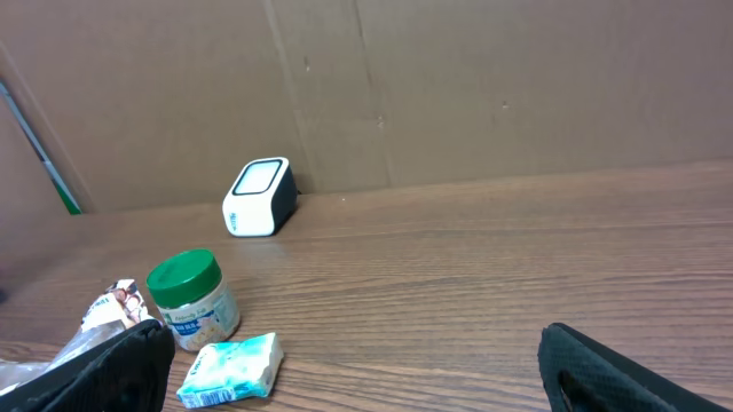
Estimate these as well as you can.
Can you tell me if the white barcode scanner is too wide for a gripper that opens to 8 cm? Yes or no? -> Yes.
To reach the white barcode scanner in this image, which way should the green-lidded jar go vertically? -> Up.
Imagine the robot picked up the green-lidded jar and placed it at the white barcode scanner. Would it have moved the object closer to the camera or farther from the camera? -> Farther.
